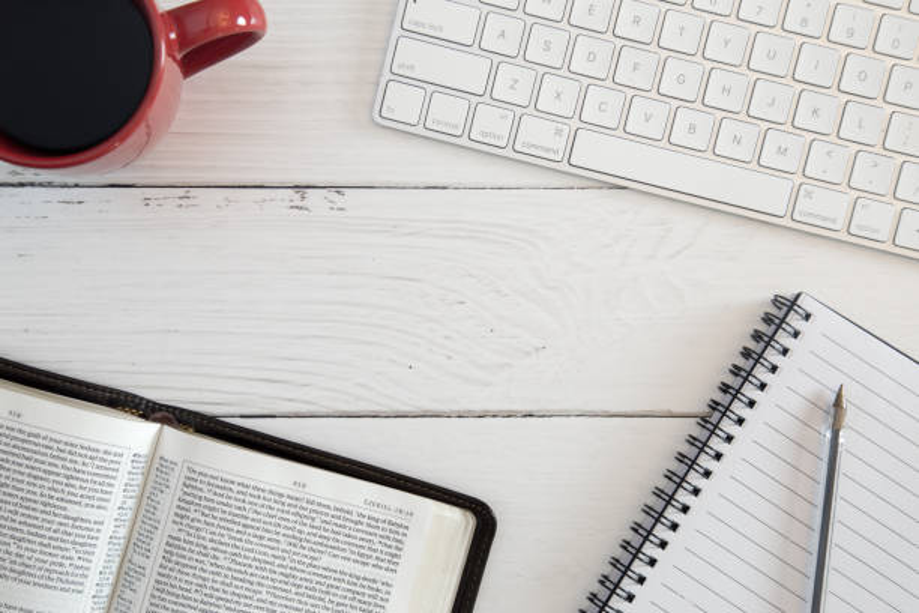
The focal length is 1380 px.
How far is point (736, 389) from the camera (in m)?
0.574
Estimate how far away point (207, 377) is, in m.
0.578
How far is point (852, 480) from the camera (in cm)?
57.1
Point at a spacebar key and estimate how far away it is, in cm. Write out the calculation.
Location: (680, 173)
Opposite edges: (574, 146), (790, 199)
Apparent span = √((790 − 574)² + (199 − 146)²) = 222 px
True span ≈ 9.2 cm
Depth = focal length × true span ÷ apparent span = 1380 × 9.2 ÷ 222 = 57.2 cm
